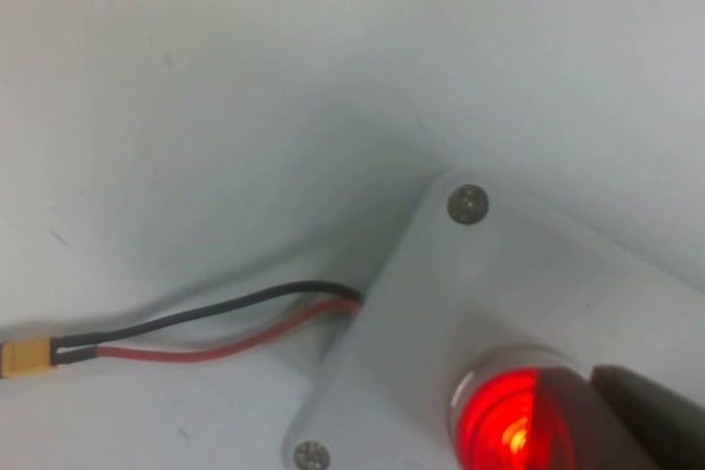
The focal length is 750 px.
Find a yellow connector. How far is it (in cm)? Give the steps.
Location: (25, 356)
Edge pixels: (1, 359), (50, 355)
Span in pixels = sqrt((50 - 1)^2 + (359 - 355)^2) = 49 px
Real span: about 1.5 cm
Depth = focal length * real span / span in pixels = 750 * 1.5 / 49 = 23.0 cm
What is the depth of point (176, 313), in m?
0.224
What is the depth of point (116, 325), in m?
0.228
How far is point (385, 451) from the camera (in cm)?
15.2
